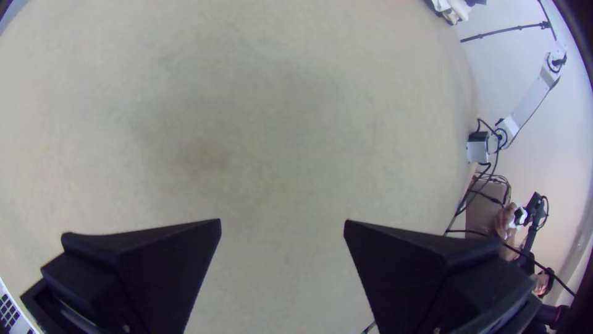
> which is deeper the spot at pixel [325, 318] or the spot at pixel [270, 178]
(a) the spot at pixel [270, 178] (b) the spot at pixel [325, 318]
(b) the spot at pixel [325, 318]
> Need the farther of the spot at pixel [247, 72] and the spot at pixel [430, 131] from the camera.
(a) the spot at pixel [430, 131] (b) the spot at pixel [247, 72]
(a) the spot at pixel [430, 131]
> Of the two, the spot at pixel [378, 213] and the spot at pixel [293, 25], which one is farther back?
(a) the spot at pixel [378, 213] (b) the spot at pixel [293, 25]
(a) the spot at pixel [378, 213]
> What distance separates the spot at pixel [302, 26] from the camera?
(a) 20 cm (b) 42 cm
(a) 20 cm
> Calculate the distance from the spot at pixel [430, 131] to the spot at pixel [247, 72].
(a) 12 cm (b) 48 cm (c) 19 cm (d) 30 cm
(d) 30 cm
